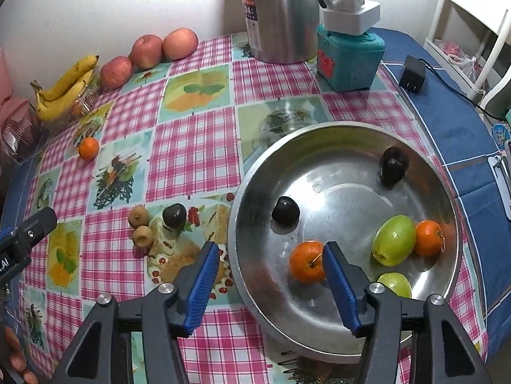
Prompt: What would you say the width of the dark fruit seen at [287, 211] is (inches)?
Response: 1 in

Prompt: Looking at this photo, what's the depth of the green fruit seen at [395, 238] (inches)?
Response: 6 in

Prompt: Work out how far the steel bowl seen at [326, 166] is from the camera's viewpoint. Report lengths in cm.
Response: 23 cm

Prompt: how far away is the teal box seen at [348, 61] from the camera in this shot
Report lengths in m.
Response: 0.23 m

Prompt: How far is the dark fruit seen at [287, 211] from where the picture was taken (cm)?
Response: 20 cm

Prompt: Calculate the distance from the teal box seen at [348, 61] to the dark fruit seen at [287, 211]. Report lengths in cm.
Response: 20 cm

